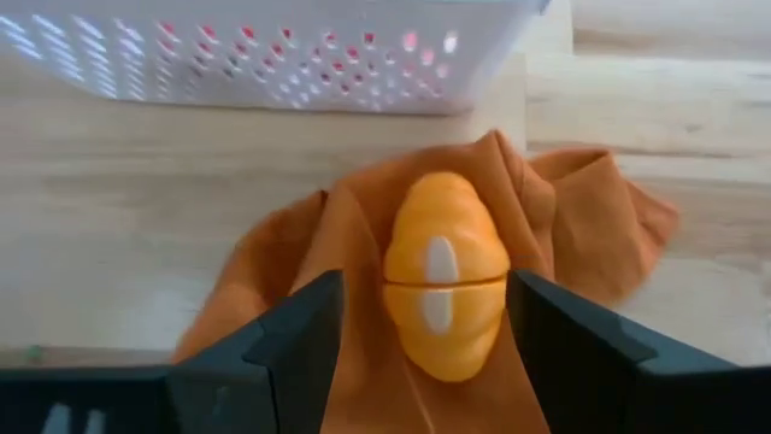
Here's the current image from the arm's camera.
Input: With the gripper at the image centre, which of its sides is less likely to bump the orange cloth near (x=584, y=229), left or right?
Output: left
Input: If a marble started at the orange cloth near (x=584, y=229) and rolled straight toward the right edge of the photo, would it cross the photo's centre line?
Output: no
